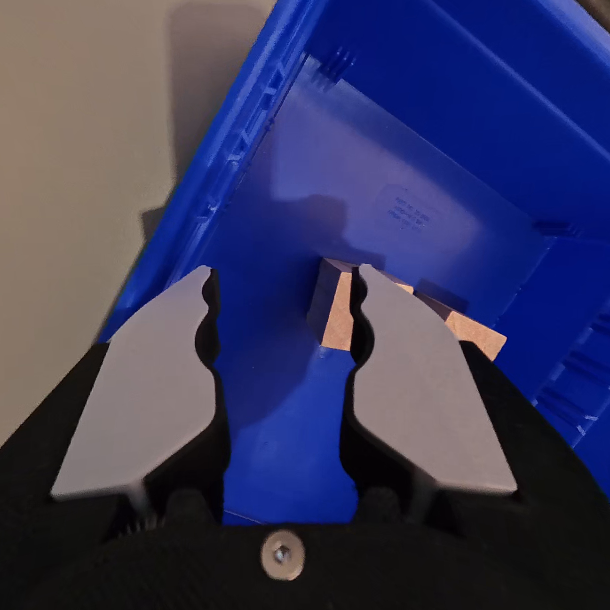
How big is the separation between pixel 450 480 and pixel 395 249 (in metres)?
0.170

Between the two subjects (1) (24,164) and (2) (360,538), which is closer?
(2) (360,538)

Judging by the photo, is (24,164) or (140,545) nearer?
(140,545)

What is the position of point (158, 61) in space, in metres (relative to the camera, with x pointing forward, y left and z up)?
(0.173, 0.069, 0.115)

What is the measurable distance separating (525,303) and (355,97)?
0.519 ft

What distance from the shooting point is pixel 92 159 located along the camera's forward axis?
180 millimetres

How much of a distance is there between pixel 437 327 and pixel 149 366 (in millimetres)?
72

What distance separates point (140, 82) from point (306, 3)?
0.112 meters

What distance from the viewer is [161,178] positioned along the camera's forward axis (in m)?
0.189

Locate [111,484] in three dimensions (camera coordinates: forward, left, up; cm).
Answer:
(6.3, 3.2, -2.9)

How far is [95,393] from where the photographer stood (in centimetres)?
7.8

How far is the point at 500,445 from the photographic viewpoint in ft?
0.234

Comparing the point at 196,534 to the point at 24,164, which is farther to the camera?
the point at 24,164

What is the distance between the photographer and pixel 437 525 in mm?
66

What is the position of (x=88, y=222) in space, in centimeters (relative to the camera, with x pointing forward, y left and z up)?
(18.9, 11.1, 4.3)

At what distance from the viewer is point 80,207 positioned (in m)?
0.186

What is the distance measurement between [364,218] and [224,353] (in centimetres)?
11.2

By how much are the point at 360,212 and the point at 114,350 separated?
15.6 centimetres

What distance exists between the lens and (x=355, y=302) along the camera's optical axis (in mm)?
122

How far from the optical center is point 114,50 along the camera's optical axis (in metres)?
0.168

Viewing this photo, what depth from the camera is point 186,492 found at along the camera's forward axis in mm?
61
